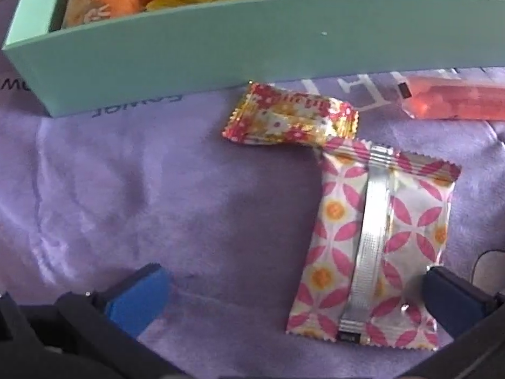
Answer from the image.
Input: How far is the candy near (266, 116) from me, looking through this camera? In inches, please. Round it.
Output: The camera is 7 in from the candy near (266, 116).
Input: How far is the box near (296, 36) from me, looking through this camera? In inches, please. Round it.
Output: The camera is 7 in from the box near (296, 36).
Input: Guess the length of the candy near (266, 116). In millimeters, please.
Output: Around 58 mm, longest side.
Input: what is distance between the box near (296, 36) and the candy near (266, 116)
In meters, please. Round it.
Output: About 0.04 m apart.
